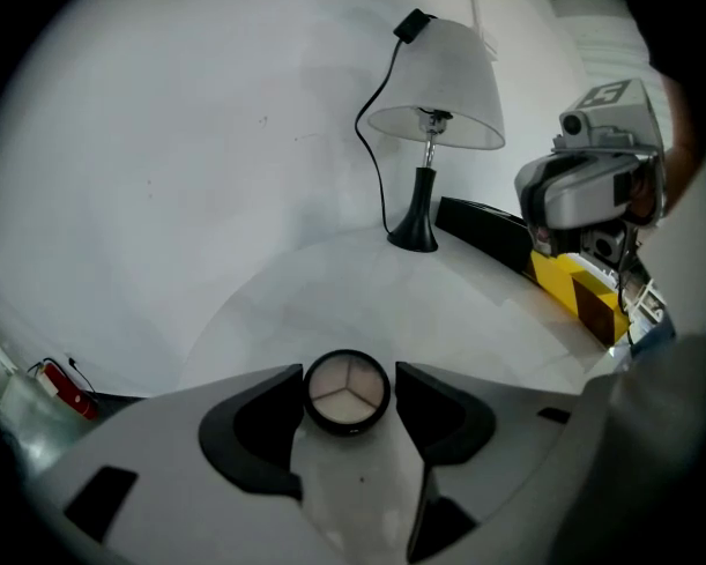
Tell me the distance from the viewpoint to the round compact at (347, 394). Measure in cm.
The depth of the round compact at (347, 394) is 8.5 centimetres.
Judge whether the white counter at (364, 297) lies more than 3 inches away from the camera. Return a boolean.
true
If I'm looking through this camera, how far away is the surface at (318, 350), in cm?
The estimated depth of the surface at (318, 350) from the camera is 12.6 centimetres.
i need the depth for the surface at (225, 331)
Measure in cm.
The z-distance from the camera to the surface at (225, 331) is 13.2 centimetres.
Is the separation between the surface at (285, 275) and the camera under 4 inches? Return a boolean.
false
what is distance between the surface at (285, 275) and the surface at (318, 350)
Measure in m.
A string stretched from the surface at (285, 275) to the surface at (318, 350) would measure 0.117 metres.
